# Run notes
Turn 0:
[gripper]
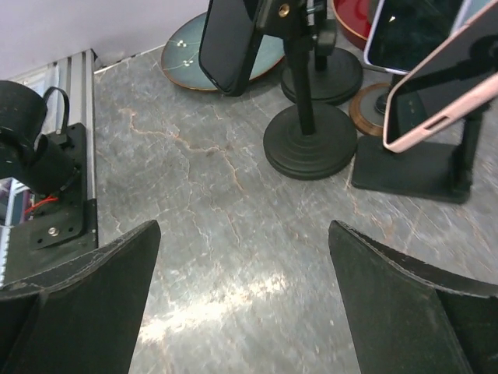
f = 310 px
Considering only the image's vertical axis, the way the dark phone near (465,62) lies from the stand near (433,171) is up.
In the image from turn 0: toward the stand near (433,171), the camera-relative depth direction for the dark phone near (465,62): farther
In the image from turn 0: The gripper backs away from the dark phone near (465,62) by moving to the left.
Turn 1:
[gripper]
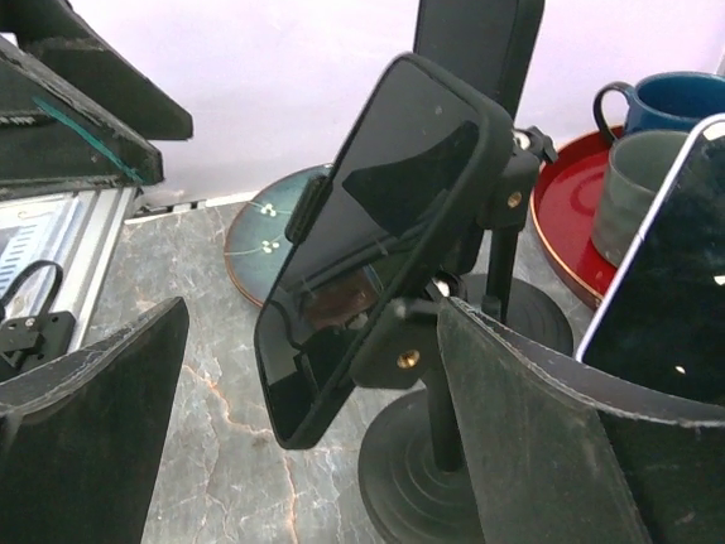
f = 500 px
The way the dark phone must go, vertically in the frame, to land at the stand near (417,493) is down.
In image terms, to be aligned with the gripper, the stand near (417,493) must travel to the left.
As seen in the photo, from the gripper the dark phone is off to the right.
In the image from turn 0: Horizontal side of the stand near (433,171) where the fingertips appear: left
